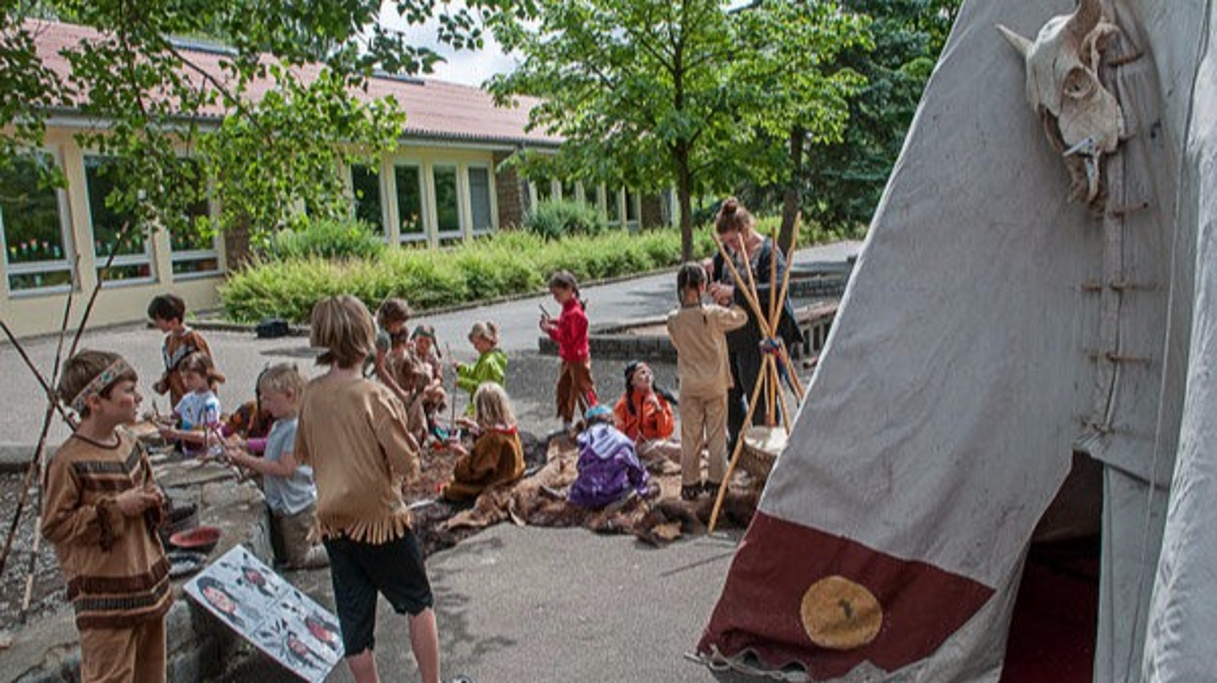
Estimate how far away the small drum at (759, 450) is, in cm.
568.9
